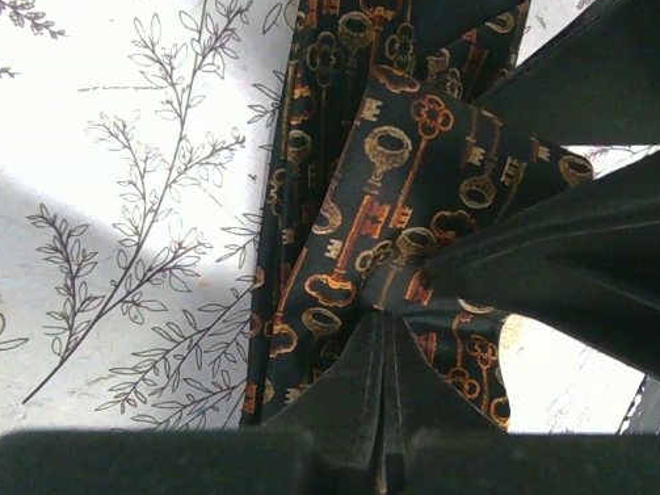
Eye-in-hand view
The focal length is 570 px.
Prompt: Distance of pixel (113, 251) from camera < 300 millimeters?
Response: Yes

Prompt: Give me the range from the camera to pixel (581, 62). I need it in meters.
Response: 0.142 meters or so.

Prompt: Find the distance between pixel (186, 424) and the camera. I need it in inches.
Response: Roughly 6.0 inches.

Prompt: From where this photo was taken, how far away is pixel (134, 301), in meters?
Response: Maybe 0.140 meters.

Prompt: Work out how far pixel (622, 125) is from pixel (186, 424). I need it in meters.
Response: approx 0.145 meters

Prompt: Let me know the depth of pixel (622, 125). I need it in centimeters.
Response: 15.2 centimeters, roughly.

